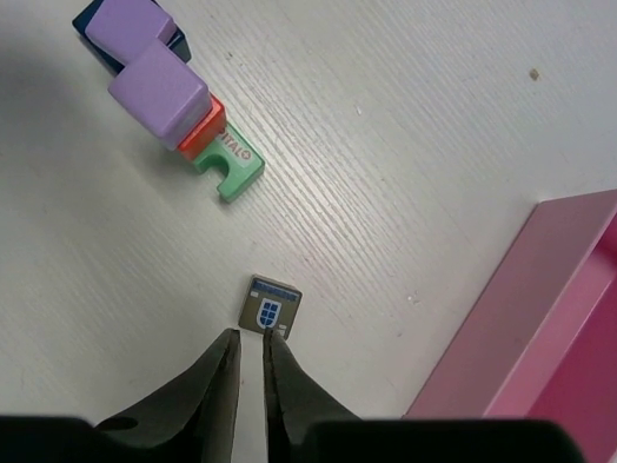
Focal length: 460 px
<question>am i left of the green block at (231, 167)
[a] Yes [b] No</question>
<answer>[b]</answer>
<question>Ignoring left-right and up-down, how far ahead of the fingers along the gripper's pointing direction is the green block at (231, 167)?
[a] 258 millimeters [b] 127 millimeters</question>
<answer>[b]</answer>
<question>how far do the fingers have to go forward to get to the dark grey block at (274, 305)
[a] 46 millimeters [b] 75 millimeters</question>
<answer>[b]</answer>
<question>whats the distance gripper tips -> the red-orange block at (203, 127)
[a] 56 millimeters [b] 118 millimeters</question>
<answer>[b]</answer>
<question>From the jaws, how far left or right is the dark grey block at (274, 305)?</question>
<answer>Right: 8 millimeters</answer>
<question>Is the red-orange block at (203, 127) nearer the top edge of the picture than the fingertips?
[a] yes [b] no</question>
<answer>[a]</answer>
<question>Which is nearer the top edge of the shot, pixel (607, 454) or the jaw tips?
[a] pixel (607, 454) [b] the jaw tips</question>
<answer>[b]</answer>
